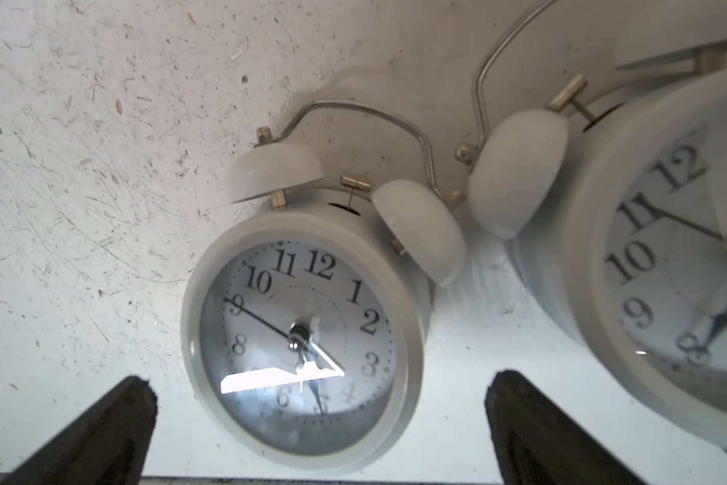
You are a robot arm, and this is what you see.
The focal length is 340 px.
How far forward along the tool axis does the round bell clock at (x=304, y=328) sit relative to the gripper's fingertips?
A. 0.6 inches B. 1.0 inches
B.
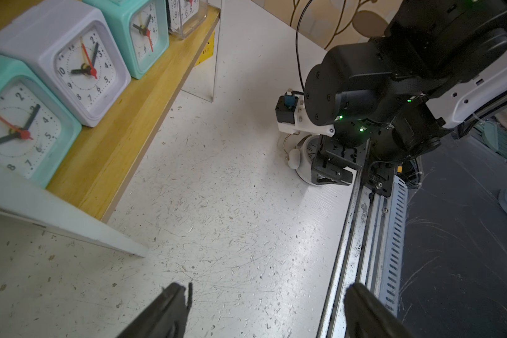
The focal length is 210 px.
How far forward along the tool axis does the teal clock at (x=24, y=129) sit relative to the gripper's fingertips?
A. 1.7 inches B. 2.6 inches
B.
